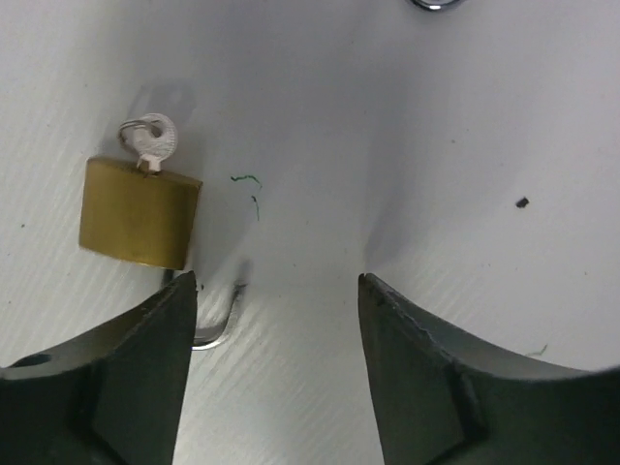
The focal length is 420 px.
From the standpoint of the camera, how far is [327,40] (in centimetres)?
13.4

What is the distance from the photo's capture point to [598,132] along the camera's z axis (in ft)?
0.50

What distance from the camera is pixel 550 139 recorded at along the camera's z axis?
0.496 feet

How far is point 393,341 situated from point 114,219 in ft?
0.30

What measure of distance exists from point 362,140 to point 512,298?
8.7 centimetres

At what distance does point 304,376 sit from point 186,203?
0.09m

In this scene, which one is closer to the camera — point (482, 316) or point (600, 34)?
point (600, 34)

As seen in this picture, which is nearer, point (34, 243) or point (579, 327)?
point (34, 243)

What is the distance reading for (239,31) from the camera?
13.0cm

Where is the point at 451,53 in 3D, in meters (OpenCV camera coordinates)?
(0.046, -0.058, 0.139)

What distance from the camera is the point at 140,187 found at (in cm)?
12.8

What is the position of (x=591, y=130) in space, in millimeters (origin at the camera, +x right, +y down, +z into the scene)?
(97, -35, 152)

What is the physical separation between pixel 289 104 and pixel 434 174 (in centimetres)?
5.7

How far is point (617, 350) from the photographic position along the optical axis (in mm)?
181

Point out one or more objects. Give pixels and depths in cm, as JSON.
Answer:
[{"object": "table", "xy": [473, 154], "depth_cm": 15.0}, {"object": "key", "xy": [153, 140], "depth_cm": 13.7}, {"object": "padlock", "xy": [139, 213], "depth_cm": 13.0}]

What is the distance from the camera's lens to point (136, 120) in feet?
0.44

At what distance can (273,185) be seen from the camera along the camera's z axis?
0.15 m
